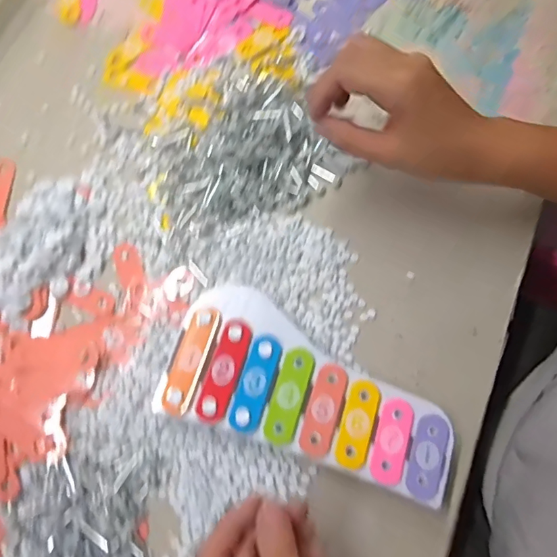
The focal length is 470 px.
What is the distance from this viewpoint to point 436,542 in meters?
0.35

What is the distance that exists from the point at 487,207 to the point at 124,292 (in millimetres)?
340

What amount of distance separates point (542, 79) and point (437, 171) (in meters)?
0.23

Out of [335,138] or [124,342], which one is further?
[124,342]

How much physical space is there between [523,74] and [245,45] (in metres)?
0.29

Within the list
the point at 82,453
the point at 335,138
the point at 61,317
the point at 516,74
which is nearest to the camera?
the point at 335,138

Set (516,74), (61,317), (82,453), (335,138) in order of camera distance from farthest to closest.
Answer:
(516,74) > (61,317) > (82,453) > (335,138)

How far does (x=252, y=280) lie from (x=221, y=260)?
34mm

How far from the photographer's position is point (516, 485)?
1.248 feet

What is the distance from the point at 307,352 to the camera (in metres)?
0.37

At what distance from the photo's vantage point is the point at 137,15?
499 millimetres

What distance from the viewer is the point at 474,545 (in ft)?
1.36

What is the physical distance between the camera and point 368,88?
0.31m

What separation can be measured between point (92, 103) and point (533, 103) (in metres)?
0.45

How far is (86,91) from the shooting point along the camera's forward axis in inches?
18.93

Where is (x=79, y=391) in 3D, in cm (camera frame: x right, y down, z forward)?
(-16.7, 9.5, 39.3)

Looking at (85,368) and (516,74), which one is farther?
(516,74)

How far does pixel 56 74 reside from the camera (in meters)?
0.49

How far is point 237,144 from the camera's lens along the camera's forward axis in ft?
1.39

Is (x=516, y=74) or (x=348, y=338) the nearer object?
(x=348, y=338)

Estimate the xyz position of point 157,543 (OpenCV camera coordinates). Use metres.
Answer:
(-0.095, 0.209, 0.370)

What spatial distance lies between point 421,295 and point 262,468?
203mm

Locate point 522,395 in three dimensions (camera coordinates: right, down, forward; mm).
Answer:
(246, 118, 471)
